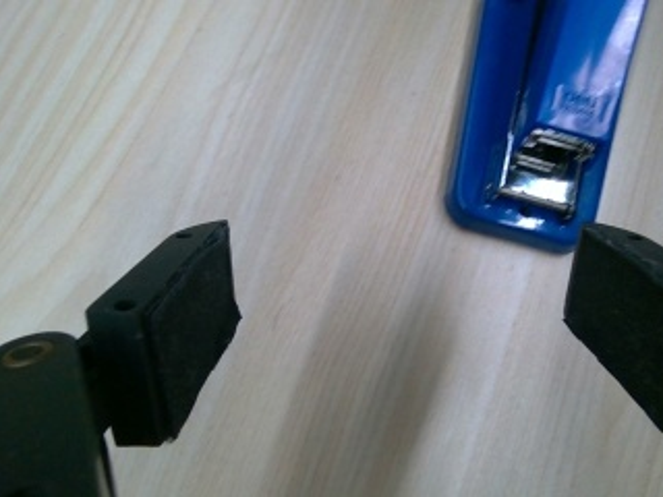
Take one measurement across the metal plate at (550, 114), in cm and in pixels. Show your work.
Actual size ~ 4.9 cm
Edge pixels: (468, 95), (615, 130)
Size in pixels = sqrt((615 - 468)**2 + (130 - 95)**2) = 151 px
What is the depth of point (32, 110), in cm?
15.4
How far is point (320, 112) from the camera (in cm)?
16.0
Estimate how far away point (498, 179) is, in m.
0.142
